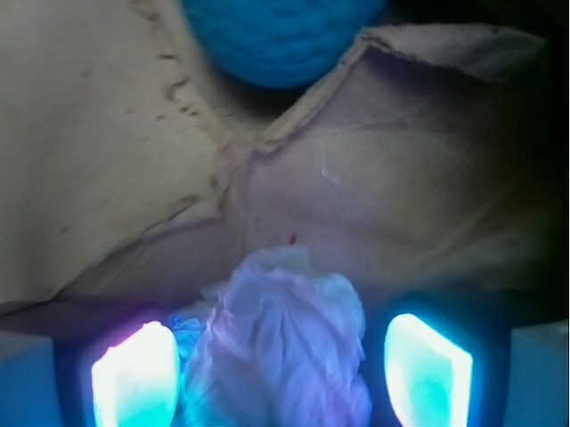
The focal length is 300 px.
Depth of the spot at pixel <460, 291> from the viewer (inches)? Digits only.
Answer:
2.7
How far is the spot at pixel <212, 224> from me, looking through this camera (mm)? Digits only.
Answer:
74
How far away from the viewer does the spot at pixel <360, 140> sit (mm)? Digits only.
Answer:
65
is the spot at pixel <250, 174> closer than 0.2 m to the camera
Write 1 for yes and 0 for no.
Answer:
1
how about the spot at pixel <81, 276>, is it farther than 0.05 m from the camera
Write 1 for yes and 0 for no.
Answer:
1
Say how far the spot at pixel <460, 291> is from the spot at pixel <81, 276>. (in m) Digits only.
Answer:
0.099
